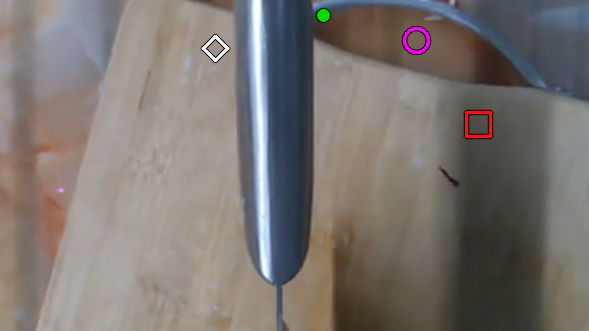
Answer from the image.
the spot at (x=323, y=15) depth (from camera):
12.5 inches
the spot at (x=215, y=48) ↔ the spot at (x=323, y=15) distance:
1.9 inches
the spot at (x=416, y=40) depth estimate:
12.4 inches
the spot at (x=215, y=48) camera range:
12.1 inches
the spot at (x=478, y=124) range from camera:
11.6 inches
